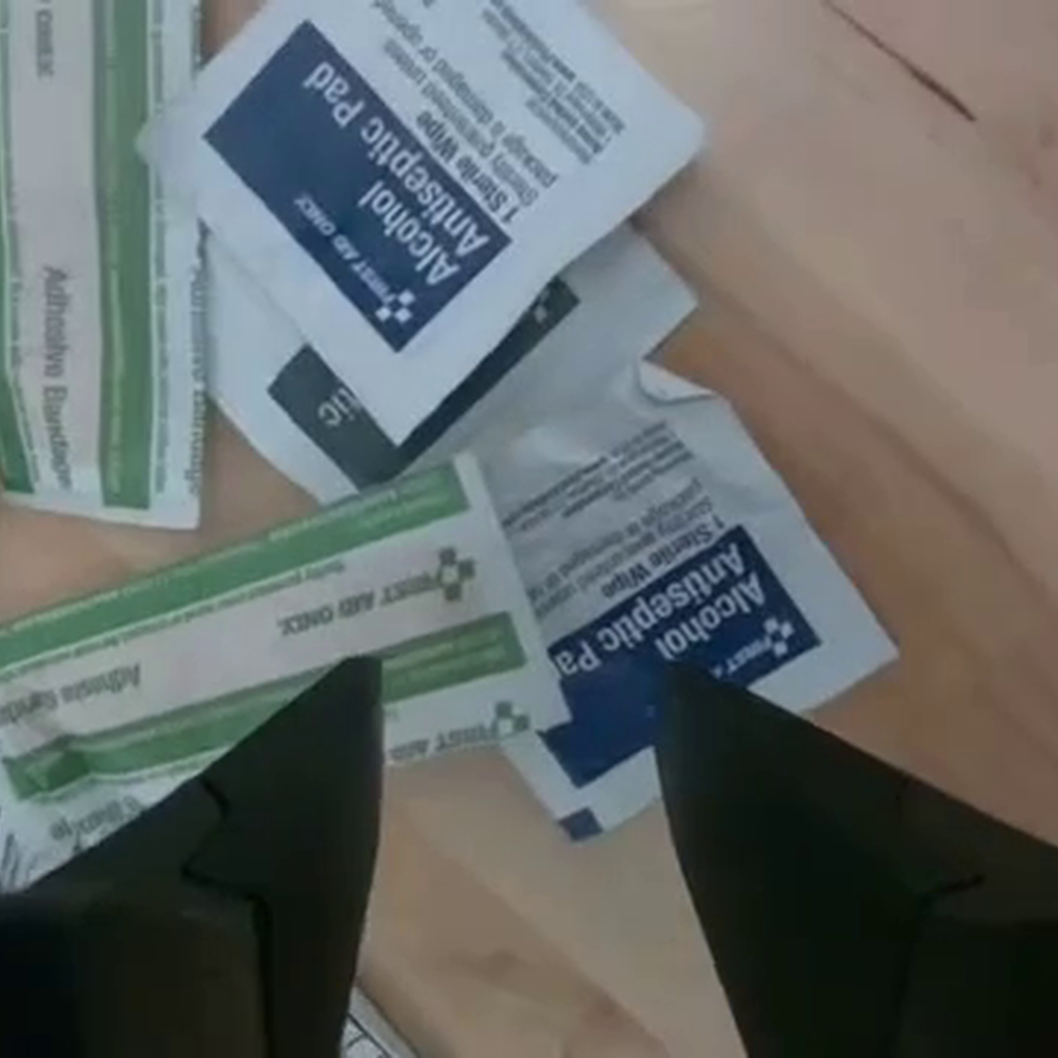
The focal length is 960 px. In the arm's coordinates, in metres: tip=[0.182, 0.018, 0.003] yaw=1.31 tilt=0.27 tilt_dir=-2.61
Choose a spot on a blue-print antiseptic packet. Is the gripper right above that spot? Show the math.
Blue-print antiseptic packet: pixel (680, 603)
Spot straight below the gripper: (539, 665)
Gap right in the picture ~ 0.016 m
Gap up in the picture ~ 0.009 m
Picture right, in the arm's axes = (cos(yaw), sin(yaw)) = (cos(1.31), sin(1.31)) = (0.258, 0.966)
Picture up, in the arm's axes = (-sin(yaw), cos(yaw)) = (-0.966, 0.258)
Move = gap right * picture right + gap up * picture up = 0.016 * (0.258, 0.966) + 0.009 * (-0.966, 0.258) = (-0.005, 0.018) m
New position = tip + move = (0.182, 0.018) + (-0.005, 0.018) = (0.177, 0.036) m
Distance to move = sqrt((-0.005)**2 + 0.018**2) = 0.019 m
Lined up (within 0.02 m)? 0.019 < 0.02, so yes
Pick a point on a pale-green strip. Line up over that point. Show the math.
Pale-green strip: pixel (254, 633)
Spot straight below the gripper: (539, 665)
Gap right in the picture ~ -0.039 m
Gap up in the picture ~ 0.002 m
Picture right, in the arm's axes = (cos(yaw), sin(yaw)) = (cos(1.31), sin(1.31)) = (0.258, 0.966)
Picture up, in the arm's axes = (-sin(yaw), cos(yaw)) = (-0.966, 0.258)
Move = gap right * picture right + gap up * picture up = -0.039 * (0.258, 0.966) + 0.002 * (-0.966, 0.258) = (-0.012, -0.037) m
New position = tip + move = (0.182, 0.018) + (-0.012, -0.037) = (0.170, -0.019) m
Distance to move = sqrt((-0.012)**2 + (-0.037)**2) = 0.039 m
Lined up to begin with (within 0.02 m)? 0.039 >= 0.02, so no
